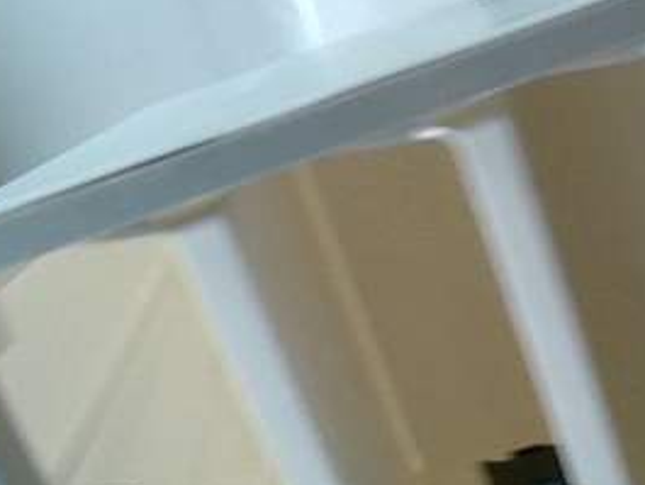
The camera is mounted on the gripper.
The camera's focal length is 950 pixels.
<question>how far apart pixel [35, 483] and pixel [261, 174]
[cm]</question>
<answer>9.2 cm</answer>
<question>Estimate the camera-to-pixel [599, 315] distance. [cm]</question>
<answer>24.6 cm</answer>
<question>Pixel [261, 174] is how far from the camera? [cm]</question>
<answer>20.5 cm</answer>
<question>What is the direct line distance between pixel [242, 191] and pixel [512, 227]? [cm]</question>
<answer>6.4 cm</answer>
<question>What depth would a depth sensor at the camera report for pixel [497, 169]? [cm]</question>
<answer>21.2 cm</answer>
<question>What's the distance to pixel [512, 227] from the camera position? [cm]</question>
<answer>21.6 cm</answer>
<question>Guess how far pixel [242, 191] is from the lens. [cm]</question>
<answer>22.8 cm</answer>
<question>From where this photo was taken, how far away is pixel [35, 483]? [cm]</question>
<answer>23.3 cm</answer>
